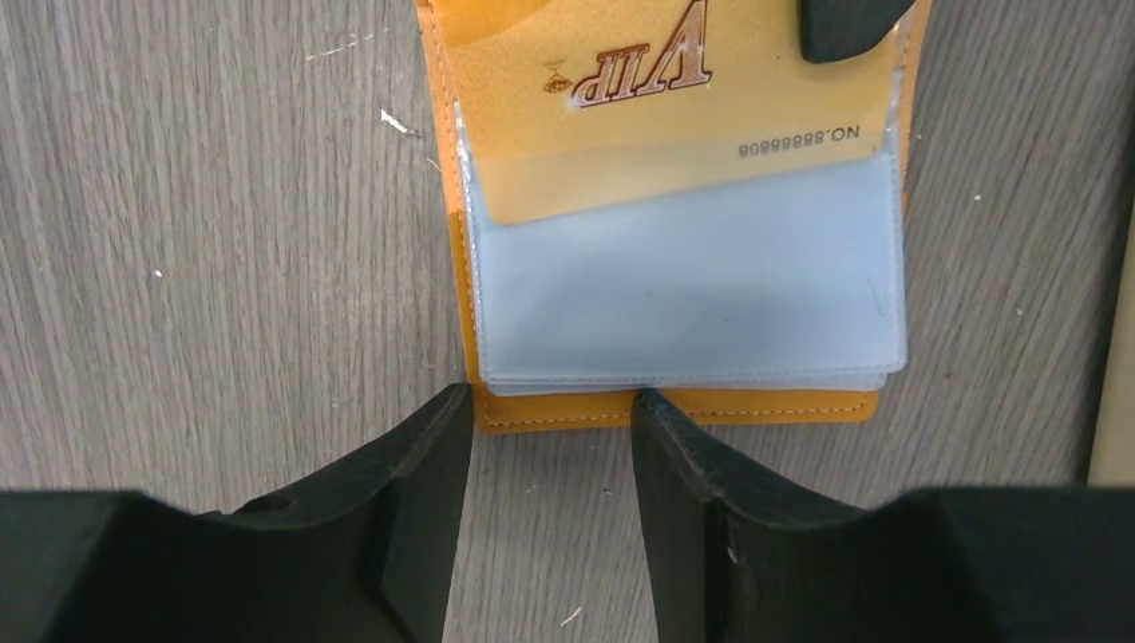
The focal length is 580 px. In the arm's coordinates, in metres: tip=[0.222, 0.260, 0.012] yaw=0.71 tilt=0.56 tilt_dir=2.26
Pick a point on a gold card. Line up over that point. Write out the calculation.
Gold card: pixel (636, 99)
Going straight down, the gripper lands at: (548, 398)
Offset right in the image ~ 0.018 m
Offset up in the image ~ 0.072 m
Image right, in the arm's axes = (cos(yaw), sin(yaw)) = (cos(0.71), sin(0.71)) = (0.758, 0.652)
Image up, in the arm's axes = (-sin(yaw), cos(yaw)) = (-0.652, 0.758)
Move = offset right * image right + offset up * image up = 0.018 * (0.758, 0.652) + 0.072 * (-0.652, 0.758) = (-0.033, 0.066) m
Goal = tip + move = (0.222, 0.260) + (-0.033, 0.066) = (0.189, 0.326) m
Length of the move = sqrt((-0.033)**2 + 0.066**2) = 0.074 m
Already lined up (within 0.02 m)? 0.074 >= 0.02, so no
